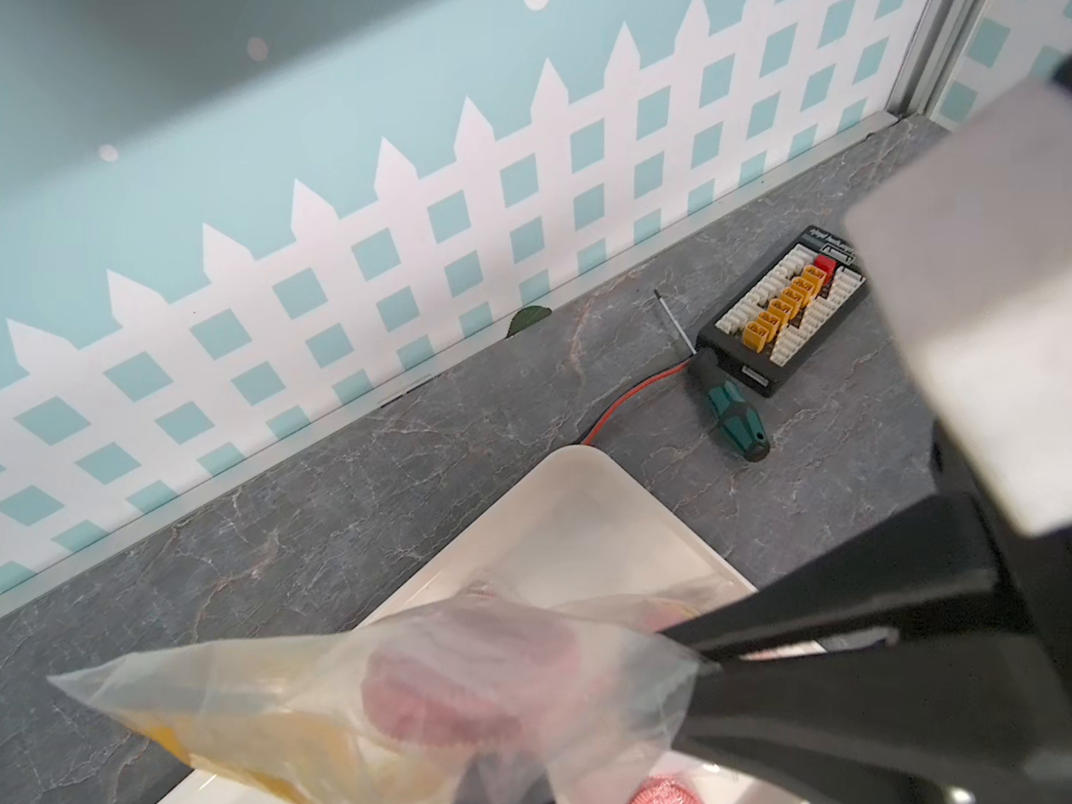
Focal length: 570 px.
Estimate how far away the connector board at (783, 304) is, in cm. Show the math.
Physical span ≈ 7.6 cm
Opposite edges: (748, 271), (820, 338)
Span in the image = √((820 - 748)² + (338 - 271)²) = 98 px
Depth = focal length · physical span / span in the image = 570 · 7.6 / 98 = 44.2 cm
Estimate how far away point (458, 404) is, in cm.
44.9
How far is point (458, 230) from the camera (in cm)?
43.7
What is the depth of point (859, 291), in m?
0.43
